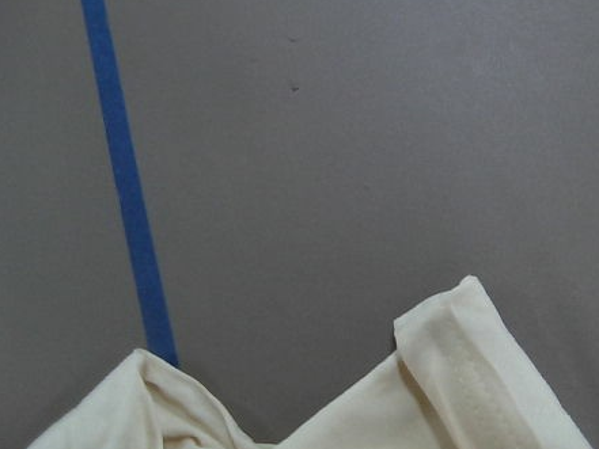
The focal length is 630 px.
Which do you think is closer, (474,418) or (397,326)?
(474,418)

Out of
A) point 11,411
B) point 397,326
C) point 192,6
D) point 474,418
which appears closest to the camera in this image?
point 474,418

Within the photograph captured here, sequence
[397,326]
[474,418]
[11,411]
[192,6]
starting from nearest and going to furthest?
[474,418]
[397,326]
[11,411]
[192,6]

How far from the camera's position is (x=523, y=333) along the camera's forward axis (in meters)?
0.22

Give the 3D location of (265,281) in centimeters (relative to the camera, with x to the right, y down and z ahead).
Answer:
(-1.3, 2.1, 23.9)

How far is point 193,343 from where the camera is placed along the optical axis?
0.24 meters

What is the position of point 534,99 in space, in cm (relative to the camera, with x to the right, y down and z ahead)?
(9.0, -4.8, 23.5)

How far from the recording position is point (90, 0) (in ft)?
0.91

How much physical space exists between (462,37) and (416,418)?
14.6 cm

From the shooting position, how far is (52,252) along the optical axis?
0.26m

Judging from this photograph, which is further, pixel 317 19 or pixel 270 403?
pixel 317 19

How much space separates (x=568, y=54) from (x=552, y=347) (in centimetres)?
11.2

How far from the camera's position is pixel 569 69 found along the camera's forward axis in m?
0.23

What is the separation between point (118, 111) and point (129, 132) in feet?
0.03

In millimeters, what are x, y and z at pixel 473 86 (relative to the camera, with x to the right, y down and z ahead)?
(68, -54, 240)

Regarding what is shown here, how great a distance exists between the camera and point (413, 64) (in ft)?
0.81

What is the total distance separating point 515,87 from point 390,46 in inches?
2.04

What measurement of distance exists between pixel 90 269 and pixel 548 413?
0.17 meters

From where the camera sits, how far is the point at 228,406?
231mm

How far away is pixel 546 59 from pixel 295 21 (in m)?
0.10

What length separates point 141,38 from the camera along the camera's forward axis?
0.879ft

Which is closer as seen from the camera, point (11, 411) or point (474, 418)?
point (474, 418)

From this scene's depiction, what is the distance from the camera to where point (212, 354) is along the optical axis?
0.776 ft
